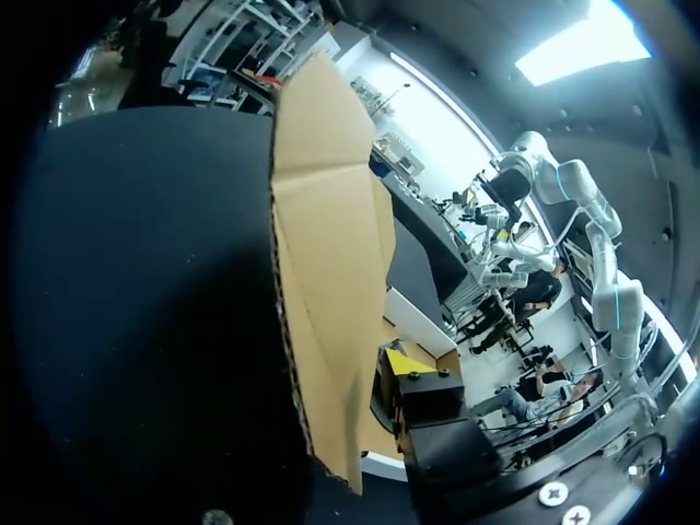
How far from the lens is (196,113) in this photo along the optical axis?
0.29 metres

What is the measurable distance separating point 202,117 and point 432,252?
1185 mm

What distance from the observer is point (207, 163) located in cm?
23.6

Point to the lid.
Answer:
[329, 284]

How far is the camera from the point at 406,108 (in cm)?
354.2

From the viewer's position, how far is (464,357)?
7.967ft

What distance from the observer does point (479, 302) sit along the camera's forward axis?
181.9cm

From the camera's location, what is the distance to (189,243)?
158 mm

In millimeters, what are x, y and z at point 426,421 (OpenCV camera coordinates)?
(21, 49, 61)

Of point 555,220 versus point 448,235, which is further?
point 555,220

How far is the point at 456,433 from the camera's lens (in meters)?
0.05

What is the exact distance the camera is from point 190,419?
84 millimetres

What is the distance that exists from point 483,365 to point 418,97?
15.668 ft

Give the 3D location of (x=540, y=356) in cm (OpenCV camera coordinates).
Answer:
(397.4, 188.0, 365.8)

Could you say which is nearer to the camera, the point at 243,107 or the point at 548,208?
the point at 243,107

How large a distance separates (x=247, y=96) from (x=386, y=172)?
8.610 feet

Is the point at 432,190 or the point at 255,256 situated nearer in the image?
the point at 255,256

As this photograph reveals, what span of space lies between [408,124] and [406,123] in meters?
0.05
